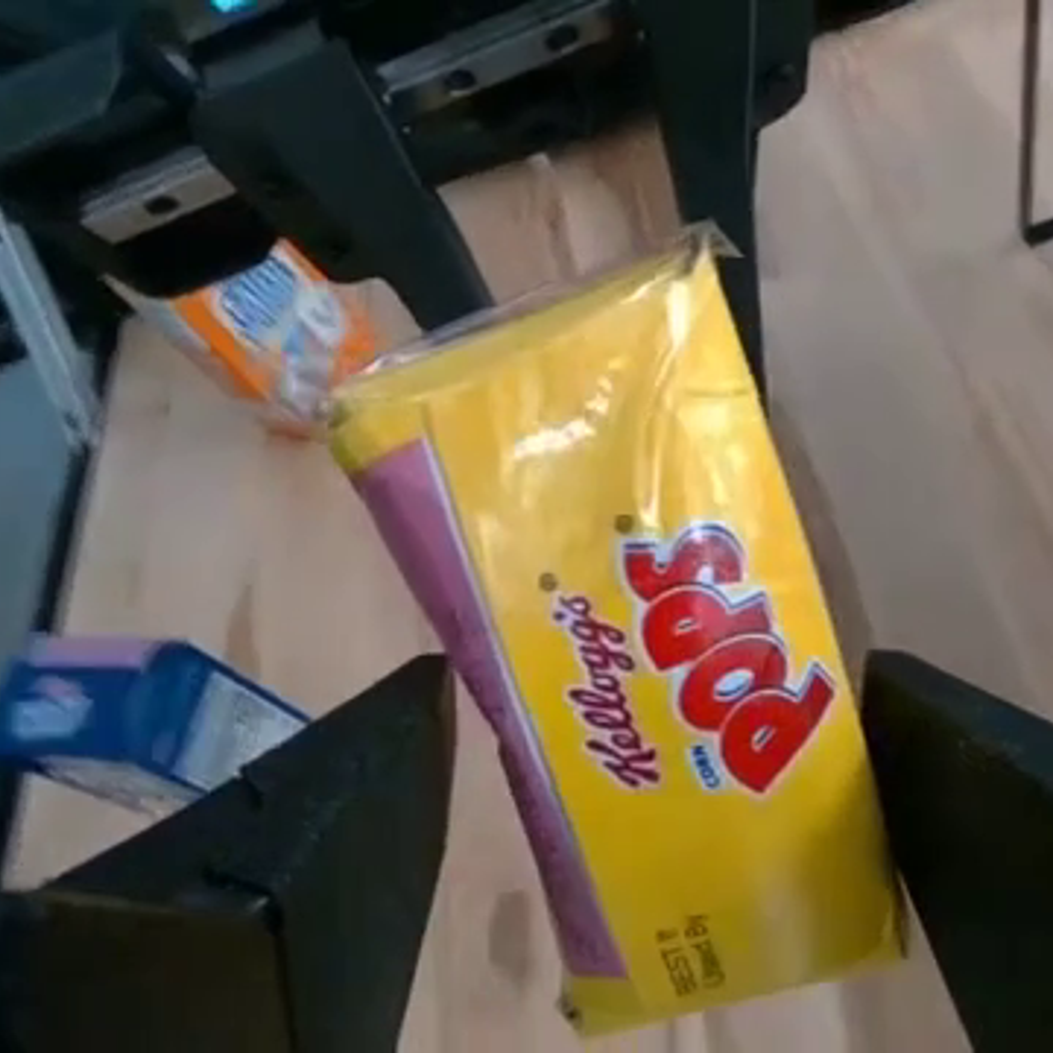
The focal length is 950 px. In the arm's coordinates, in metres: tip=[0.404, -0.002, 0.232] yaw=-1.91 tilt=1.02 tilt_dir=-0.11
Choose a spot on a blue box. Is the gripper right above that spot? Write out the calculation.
Blue box: pixel (130, 715)
Where the gripper would land: (673, 687)
Error right in the picture ≈ -0.203 m
Error up in the picture ≈ 0.075 m, ignoring height (the point only appears below the landing spot because of the viewpoint)
Picture right, in the arm's axes = (cos(yaw), sin(yaw)) = (cos(-1.91), sin(-1.91)) = (-0.333, -0.943)
Picture up, in the arm's axes = (-sin(yaw), cos(yaw)) = (0.943, -0.333)
Move = error right × picture right + error up × picture up = -0.203 × (-0.333, -0.943) + 0.075 × (0.943, -0.333) = (0.138, 0.166) m
Target = tip + move = (0.404, -0.002) + (0.138, 0.166) = (0.542, 0.164) m
Length of the move = √(0.138² + 0.166²) = 0.216 m
Lined up (within 0.02 m)? 0.216 ≥ 0.02, so no
